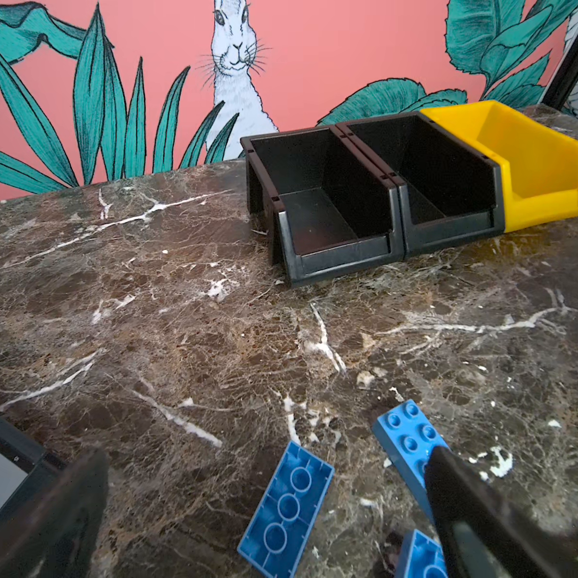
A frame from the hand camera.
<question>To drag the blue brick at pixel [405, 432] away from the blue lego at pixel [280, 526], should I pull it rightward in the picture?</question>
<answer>Yes.</answer>
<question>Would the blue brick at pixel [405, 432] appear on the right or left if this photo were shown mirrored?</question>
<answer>Left.</answer>
